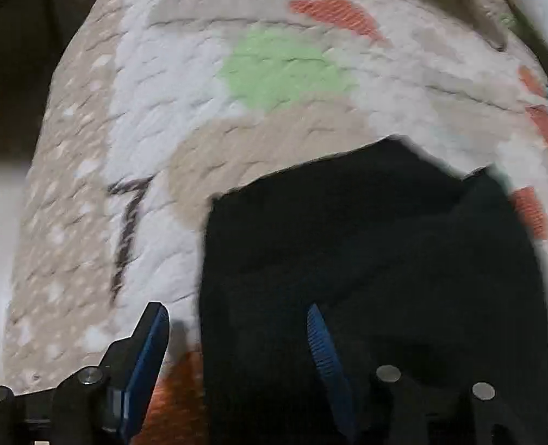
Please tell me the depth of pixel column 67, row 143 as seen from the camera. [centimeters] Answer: about 17.1 centimeters
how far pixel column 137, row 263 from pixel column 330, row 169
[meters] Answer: about 0.105 meters
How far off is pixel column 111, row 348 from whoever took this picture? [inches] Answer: about 3.4 inches
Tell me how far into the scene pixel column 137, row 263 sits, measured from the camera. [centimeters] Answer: about 13.9 centimeters
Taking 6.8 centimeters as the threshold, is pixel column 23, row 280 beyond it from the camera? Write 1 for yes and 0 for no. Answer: 1
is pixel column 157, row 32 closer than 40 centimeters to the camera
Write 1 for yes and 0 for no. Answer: 1
